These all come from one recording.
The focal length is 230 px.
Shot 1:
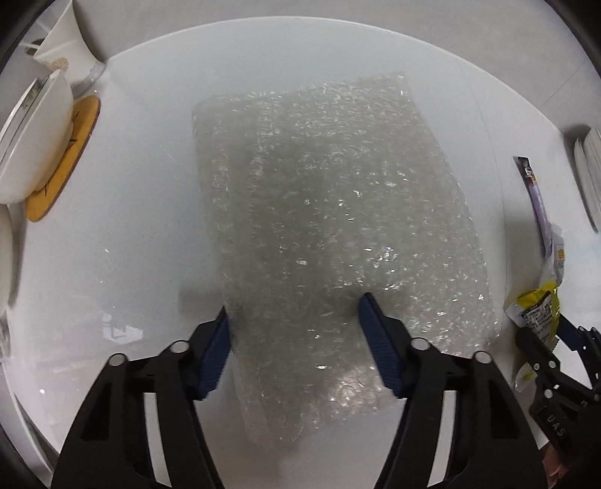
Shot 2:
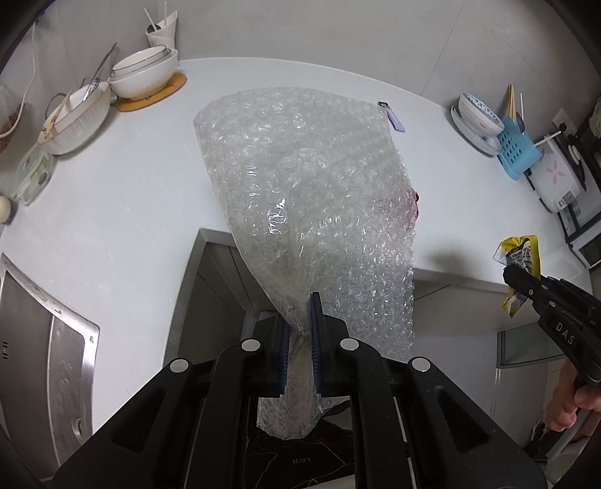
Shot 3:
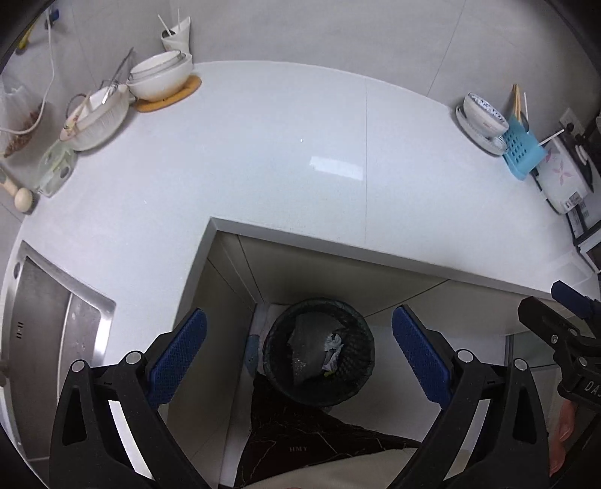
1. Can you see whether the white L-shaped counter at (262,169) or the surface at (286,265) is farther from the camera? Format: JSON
{"estimate": "surface at (286,265)"}
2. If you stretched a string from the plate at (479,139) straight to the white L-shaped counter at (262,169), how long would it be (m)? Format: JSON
{"estimate_m": 0.546}
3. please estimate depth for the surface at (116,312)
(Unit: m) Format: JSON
{"estimate_m": 0.226}
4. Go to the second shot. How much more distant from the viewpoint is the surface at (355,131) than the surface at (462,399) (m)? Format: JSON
{"estimate_m": 0.115}
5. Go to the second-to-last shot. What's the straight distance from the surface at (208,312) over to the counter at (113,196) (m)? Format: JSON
{"estimate_m": 0.277}
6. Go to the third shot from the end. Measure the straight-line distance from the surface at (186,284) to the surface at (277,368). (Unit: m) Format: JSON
{"estimate_m": 0.073}
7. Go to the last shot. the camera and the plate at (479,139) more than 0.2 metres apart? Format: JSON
{"estimate": true}
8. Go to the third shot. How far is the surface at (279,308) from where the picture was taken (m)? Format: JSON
{"estimate_m": 0.866}
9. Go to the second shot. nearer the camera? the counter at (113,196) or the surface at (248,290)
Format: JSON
{"estimate": "counter at (113,196)"}
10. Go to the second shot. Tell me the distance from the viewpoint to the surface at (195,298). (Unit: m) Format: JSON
{"estimate_m": 0.331}
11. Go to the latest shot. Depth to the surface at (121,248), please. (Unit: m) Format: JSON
{"estimate_m": 0.262}
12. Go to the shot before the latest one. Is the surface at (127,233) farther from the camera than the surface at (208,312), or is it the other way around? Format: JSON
{"estimate": "surface at (208,312)"}
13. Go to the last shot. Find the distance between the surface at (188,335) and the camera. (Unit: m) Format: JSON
{"estimate_m": 0.088}
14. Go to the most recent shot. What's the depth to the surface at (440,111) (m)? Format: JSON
{"estimate_m": 0.480}
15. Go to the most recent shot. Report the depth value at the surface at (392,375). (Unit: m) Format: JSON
{"estimate_m": 0.950}
